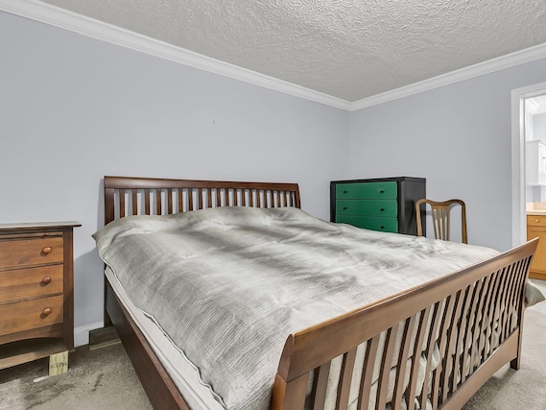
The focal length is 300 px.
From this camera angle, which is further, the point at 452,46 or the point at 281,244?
the point at 452,46

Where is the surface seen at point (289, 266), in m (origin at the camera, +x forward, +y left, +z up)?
(1.34, -0.07, -0.27)

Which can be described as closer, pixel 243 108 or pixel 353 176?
pixel 243 108

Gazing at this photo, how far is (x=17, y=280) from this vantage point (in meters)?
1.78

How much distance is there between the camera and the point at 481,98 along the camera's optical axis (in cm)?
308

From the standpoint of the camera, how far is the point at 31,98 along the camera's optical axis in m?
2.18

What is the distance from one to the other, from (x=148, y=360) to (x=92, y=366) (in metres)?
1.10

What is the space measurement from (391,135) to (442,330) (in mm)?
3228

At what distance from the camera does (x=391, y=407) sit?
95 centimetres

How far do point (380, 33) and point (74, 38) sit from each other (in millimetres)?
2366

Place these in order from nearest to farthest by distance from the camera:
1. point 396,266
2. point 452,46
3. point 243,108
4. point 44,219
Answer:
1. point 396,266
2. point 44,219
3. point 452,46
4. point 243,108

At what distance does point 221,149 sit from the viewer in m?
3.10

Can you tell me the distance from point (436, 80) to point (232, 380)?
3.75m

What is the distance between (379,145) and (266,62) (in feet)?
6.23

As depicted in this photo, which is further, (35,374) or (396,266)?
(35,374)

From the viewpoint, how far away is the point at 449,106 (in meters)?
3.32

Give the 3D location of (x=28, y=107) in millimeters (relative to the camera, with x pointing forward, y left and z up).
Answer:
(2170, 1701, 682)

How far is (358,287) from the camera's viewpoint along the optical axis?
1.06 m

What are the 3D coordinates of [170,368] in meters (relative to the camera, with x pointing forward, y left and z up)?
(1.04, 0.35, -0.55)

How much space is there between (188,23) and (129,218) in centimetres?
153

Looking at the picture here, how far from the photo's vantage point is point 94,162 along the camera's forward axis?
2418mm

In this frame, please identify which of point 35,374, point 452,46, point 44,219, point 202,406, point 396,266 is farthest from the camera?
point 452,46

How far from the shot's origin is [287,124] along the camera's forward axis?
363 centimetres
